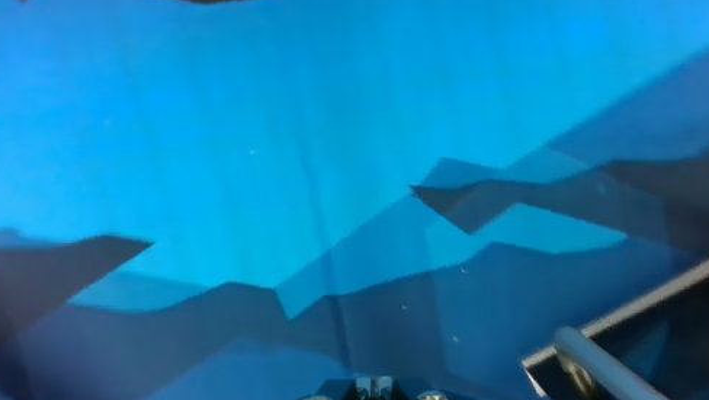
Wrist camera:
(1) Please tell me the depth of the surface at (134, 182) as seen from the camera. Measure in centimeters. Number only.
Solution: 43.5
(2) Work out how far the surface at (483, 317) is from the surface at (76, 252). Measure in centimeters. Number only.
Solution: 27.5
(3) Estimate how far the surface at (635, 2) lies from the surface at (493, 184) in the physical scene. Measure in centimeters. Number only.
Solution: 15.3
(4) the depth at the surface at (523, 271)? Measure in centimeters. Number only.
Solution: 44.7
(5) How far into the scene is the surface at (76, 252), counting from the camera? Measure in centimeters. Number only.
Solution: 43.8
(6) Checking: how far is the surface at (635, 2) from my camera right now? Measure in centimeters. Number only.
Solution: 43.6
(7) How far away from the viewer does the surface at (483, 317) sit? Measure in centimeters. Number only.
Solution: 44.8
